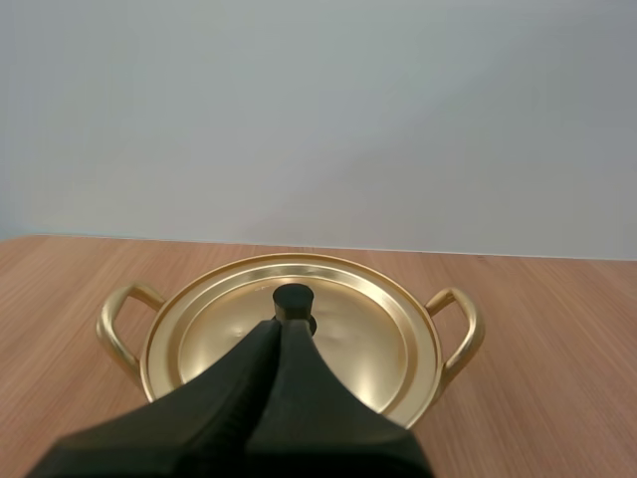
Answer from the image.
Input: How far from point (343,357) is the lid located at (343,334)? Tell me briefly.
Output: Straight line: 0.018 m.
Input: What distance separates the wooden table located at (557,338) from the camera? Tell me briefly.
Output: 0.336 m from the camera.
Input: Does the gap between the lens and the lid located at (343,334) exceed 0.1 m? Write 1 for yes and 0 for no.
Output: 1
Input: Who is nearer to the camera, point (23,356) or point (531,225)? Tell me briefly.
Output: Point (23,356), I think.
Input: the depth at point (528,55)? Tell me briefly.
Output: The depth is 0.347 m.
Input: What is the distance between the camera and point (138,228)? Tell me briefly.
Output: About 0.443 m.
